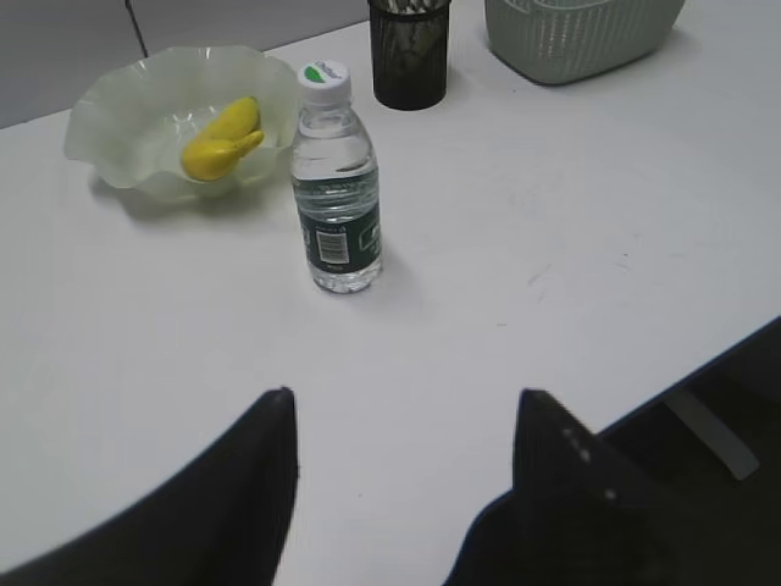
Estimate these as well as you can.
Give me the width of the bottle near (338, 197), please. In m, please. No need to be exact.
About 0.06 m.
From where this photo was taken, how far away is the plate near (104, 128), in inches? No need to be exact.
I'd estimate 22 in.
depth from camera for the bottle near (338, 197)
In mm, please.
Approximately 390 mm.
